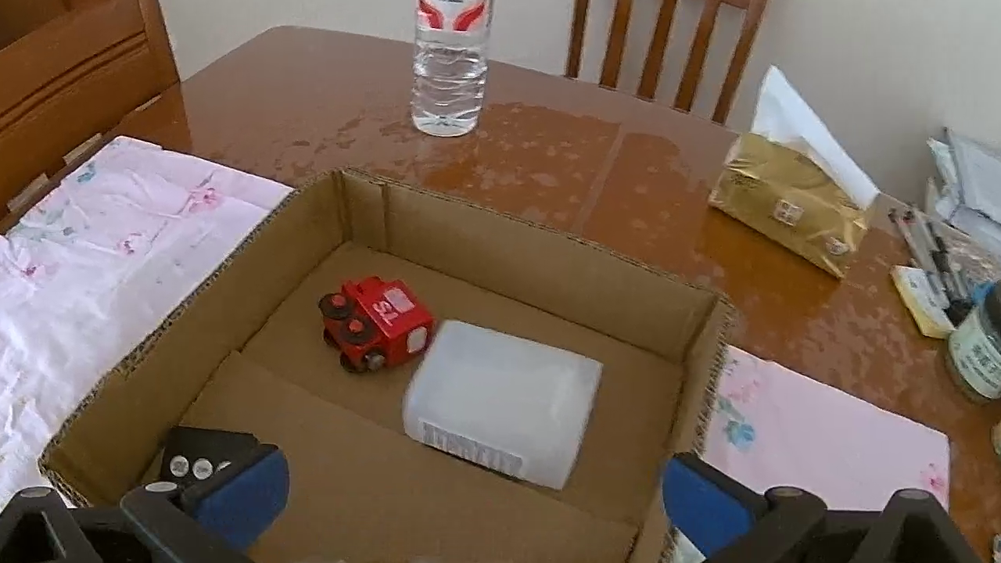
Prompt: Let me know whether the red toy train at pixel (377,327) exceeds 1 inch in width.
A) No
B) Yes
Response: B

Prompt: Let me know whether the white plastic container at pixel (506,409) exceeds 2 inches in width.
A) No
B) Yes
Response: B

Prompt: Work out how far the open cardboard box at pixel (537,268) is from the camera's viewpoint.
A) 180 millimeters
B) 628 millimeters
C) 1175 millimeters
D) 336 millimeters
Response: D

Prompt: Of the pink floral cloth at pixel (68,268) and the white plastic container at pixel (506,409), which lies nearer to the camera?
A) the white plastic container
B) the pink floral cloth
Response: A

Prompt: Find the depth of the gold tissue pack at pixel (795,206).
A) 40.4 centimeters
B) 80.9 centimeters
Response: A

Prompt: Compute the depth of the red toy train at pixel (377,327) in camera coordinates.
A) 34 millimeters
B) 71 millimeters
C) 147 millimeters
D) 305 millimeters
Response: D

